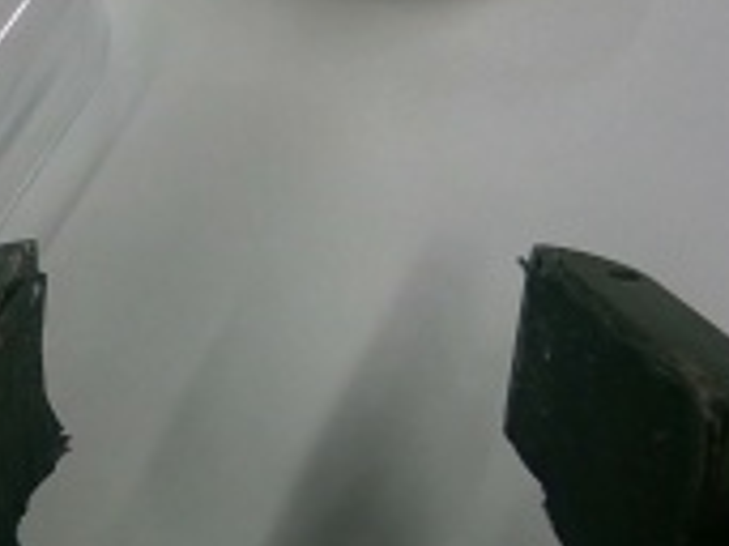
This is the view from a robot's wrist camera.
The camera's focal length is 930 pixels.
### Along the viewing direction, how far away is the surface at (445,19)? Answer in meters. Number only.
0.155

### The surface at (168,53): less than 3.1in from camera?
No.

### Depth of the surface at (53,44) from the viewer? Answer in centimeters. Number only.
14.6

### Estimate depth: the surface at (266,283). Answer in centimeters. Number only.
13.8

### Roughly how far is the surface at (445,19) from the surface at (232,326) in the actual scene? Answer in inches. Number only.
2.4

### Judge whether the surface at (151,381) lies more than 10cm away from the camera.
Yes.

